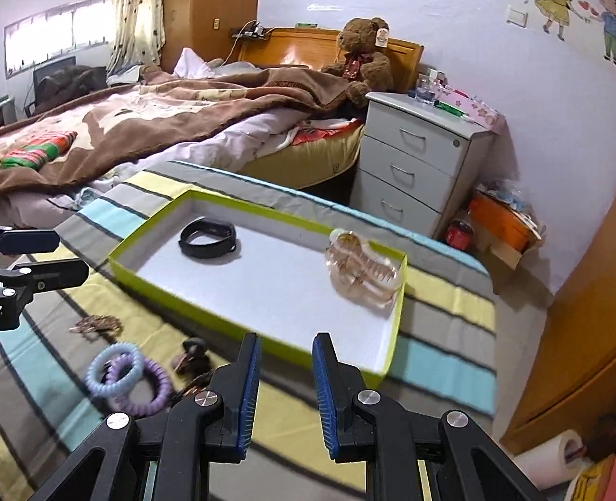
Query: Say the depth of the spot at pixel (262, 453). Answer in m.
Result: 0.17 m
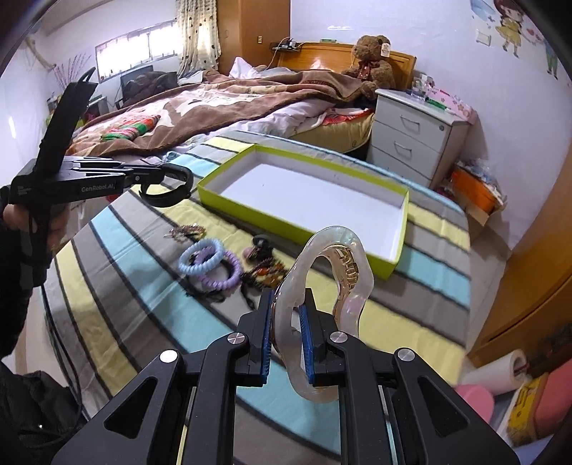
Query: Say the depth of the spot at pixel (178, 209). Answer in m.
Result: 0.31 m
